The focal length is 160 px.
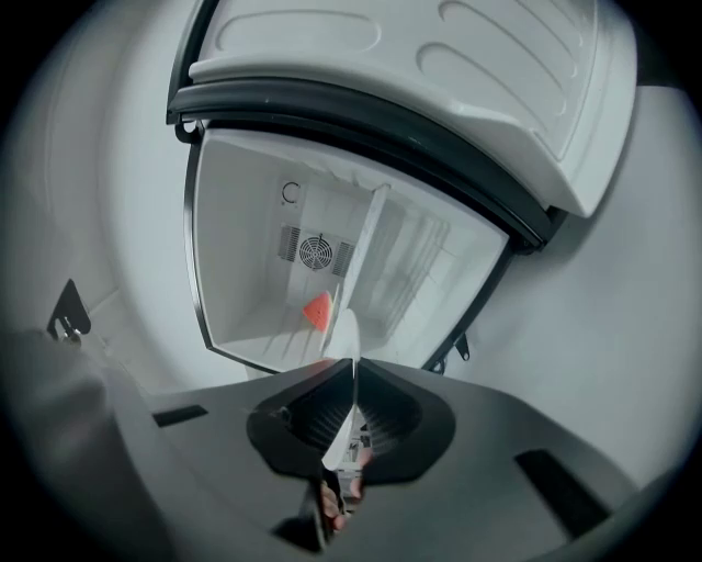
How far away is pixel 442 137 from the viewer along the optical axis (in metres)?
0.086

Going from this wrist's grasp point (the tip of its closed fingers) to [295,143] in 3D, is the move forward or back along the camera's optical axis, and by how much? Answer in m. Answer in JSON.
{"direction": "forward", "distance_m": 0.025}

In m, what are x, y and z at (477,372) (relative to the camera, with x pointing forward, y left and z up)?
(0.216, -0.200, -0.153)

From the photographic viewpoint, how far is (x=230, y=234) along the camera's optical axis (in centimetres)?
24.1

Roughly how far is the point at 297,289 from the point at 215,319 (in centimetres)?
22.2

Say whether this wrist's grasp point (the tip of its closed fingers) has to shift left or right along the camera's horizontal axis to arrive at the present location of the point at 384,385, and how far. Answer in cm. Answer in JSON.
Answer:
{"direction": "right", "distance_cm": 2.2}

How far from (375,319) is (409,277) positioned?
6.52 inches

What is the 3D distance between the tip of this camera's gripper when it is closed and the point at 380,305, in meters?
0.369

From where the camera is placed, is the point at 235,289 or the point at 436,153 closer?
the point at 436,153

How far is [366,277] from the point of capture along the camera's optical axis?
1.411ft

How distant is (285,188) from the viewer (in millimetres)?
327

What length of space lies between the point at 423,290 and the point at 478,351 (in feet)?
0.529

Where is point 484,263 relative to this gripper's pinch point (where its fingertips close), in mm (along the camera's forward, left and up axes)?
(99, -192, 76)

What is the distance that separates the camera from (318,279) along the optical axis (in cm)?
43.3

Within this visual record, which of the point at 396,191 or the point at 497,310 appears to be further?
the point at 497,310

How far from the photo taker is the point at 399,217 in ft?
1.173

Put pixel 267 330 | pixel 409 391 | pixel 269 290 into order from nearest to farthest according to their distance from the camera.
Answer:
pixel 409 391, pixel 267 330, pixel 269 290

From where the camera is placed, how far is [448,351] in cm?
29.4

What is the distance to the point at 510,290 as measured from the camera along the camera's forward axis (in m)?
0.202

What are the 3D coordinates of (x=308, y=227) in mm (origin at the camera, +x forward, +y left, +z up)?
(371, 111, 122)

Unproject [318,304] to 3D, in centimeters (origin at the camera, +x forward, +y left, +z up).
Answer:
(34.7, 8.0, -5.3)

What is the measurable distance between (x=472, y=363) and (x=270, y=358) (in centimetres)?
38.5

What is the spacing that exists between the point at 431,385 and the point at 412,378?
11 millimetres

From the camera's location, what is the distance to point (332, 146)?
0.437ft

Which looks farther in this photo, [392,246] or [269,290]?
[269,290]

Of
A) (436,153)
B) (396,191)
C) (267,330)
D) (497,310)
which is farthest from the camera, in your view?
(267,330)

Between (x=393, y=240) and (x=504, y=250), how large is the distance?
0.785 ft
